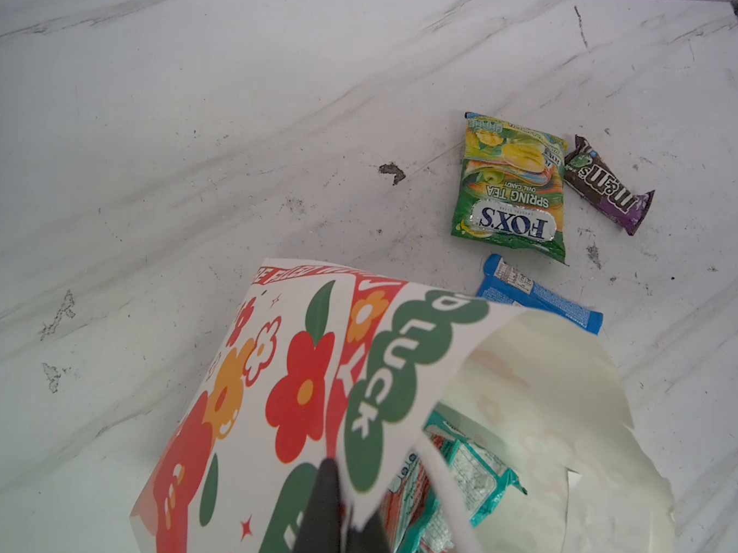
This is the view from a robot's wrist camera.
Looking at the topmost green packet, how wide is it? ~118 mm.
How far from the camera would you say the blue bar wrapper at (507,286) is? ~397 mm.
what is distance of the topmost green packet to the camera ~411 mm.
